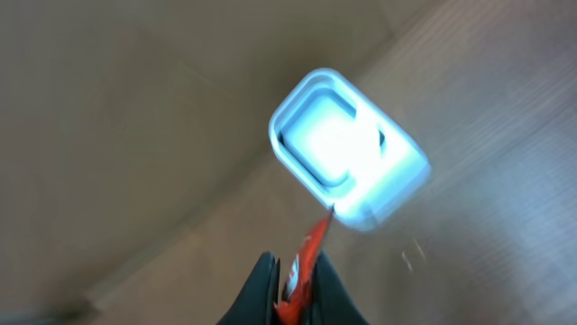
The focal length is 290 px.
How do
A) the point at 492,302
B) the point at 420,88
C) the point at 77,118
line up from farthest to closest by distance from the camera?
the point at 420,88
the point at 77,118
the point at 492,302

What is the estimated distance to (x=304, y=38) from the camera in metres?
0.292

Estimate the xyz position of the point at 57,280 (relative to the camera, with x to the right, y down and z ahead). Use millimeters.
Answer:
(-398, 200, 497)

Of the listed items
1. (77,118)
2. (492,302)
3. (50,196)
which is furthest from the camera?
(50,196)

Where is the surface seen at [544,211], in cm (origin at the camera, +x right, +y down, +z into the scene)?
(20.3, 3.8, 23.0)

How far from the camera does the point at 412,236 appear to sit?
0.918 feet

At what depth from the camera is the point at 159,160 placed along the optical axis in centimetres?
35.1

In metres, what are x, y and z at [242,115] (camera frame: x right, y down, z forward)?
(-0.055, -0.057, 0.344)

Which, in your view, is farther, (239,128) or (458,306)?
(239,128)

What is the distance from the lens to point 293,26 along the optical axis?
0.276 m

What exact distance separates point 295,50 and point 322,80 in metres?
0.055

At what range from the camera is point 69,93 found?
242 millimetres

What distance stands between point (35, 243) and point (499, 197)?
544 mm

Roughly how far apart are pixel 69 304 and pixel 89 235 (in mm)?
311

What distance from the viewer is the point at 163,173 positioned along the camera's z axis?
37.4 cm

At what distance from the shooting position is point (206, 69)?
0.904 feet

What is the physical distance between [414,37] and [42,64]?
1.133 feet

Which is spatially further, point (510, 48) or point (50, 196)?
point (50, 196)

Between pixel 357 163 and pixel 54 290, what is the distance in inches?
23.62

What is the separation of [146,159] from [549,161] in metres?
0.392

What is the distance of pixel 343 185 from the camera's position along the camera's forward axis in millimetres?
262

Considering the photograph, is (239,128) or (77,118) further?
(239,128)

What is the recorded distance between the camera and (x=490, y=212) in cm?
24.9
